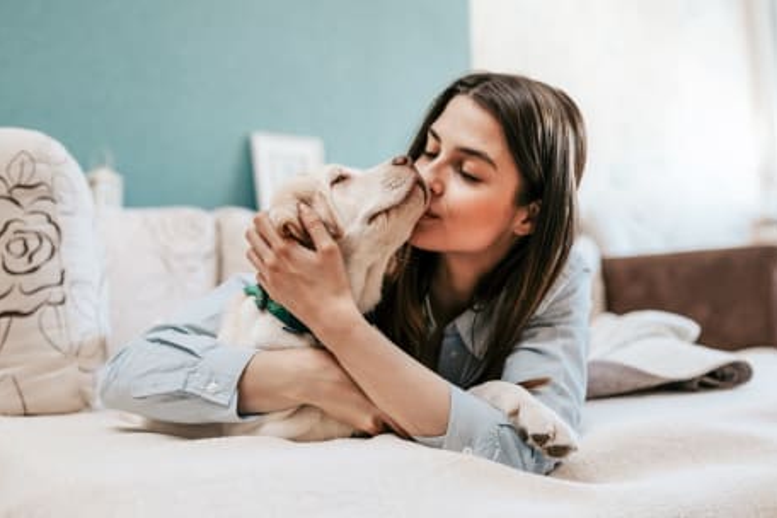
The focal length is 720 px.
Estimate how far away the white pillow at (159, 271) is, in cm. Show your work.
Endpoints: (117, 209), (116, 352)
Actual span ≈ 33.9 cm
Apparent span = √((117 - 116)² + (352 - 209)²) = 143 px
Distance from the camera = focal length · actual span / apparent span = 720 · 33.9 / 143 = 170.7 cm
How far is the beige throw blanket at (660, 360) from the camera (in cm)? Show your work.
Endpoints: (587, 381), (752, 369)
Actual span ≈ 34.8 cm
Apparent span = √((752 - 587)² + (381 - 369)²) = 165 px
Distance from the camera = focal length · actual span / apparent span = 720 · 34.8 / 165 = 151.9 cm
